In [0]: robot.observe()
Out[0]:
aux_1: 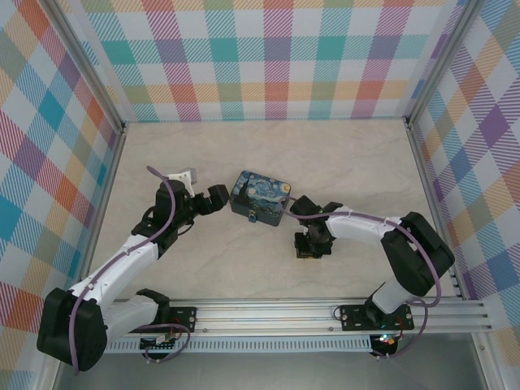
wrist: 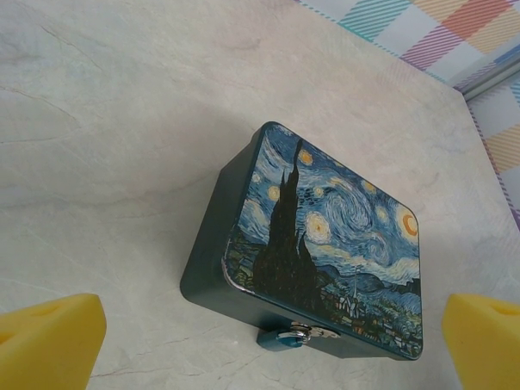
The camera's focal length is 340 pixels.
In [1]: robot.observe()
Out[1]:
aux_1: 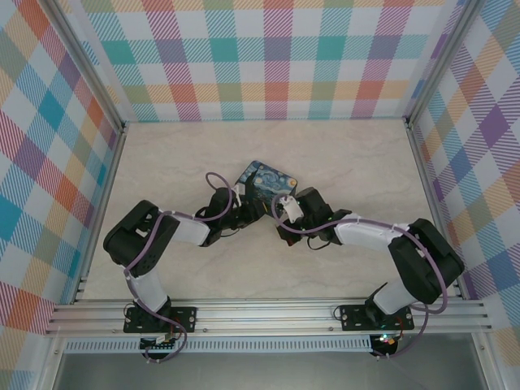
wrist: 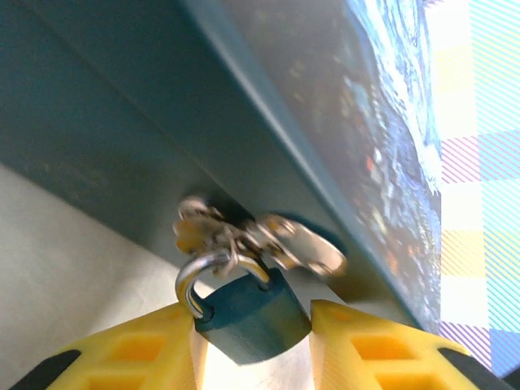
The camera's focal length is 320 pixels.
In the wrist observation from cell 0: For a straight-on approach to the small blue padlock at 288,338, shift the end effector 0.012 m right and 0.131 m down.
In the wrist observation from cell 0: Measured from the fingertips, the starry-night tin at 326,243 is 0.147 m away.
